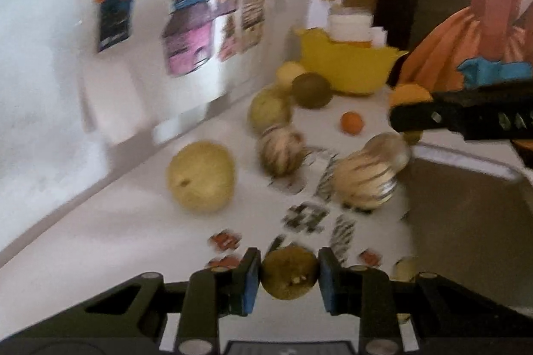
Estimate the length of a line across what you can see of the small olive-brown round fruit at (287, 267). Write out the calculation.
Physical size ≈ 2.2 cm
Edge pixels: (282, 248), (297, 298)
Size in the image = √((297 - 282)² + (298 - 248)²) = 52 px
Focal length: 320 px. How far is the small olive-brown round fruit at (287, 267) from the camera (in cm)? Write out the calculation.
Distance from the camera = focal length · physical size / size in the image = 320 · 2.2 / 52 = 13.5 cm
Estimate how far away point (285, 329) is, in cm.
16.9
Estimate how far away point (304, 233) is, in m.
0.24
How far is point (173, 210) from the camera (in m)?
0.24
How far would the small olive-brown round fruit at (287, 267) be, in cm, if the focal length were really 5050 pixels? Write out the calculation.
Distance from the camera = focal length · physical size / size in the image = 5050 · 2.2 / 52 = 213.7 cm
